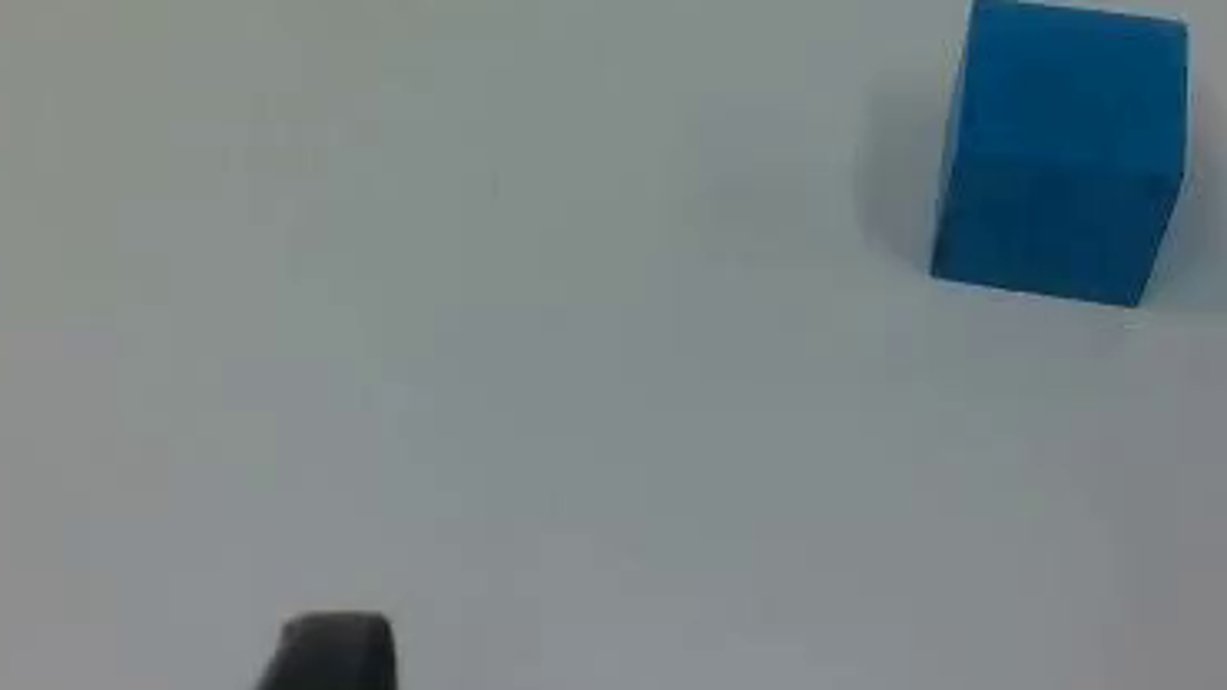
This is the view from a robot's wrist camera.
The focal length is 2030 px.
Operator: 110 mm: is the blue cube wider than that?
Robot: no
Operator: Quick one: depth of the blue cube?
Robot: about 451 mm
